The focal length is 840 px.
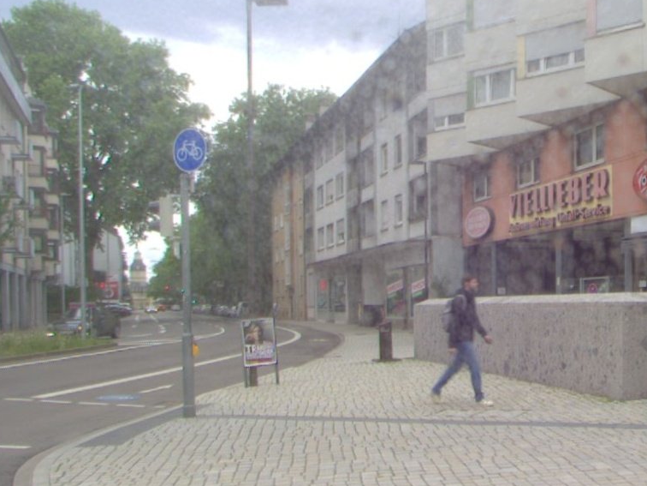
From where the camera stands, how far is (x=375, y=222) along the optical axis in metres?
48.9

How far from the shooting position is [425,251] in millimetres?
37518

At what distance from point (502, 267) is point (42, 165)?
38.5 meters

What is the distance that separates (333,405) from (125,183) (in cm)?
6987

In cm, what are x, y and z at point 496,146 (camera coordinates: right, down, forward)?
(660, -356, 3170)

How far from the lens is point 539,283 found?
36981 millimetres

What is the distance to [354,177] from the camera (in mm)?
52289

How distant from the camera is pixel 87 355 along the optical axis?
84.9ft

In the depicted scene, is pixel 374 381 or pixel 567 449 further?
pixel 374 381

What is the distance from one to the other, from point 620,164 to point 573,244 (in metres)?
4.46

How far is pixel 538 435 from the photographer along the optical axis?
8844mm

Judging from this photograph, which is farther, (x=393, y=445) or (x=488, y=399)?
(x=488, y=399)

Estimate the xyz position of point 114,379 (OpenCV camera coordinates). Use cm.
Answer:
(-429, 279, 1872)

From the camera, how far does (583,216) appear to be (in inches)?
1018

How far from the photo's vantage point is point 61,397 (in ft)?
51.6

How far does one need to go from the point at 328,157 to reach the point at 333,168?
2315 mm

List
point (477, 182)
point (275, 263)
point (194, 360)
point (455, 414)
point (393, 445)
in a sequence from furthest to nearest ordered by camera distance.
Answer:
point (275, 263) > point (477, 182) > point (194, 360) > point (455, 414) > point (393, 445)

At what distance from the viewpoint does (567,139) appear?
27.2 meters

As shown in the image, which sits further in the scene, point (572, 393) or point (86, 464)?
point (572, 393)

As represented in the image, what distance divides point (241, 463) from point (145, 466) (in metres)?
0.94

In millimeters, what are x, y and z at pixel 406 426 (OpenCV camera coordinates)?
(1018, 2149, 10157)

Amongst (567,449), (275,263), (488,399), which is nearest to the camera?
(567,449)

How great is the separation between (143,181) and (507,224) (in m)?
53.5
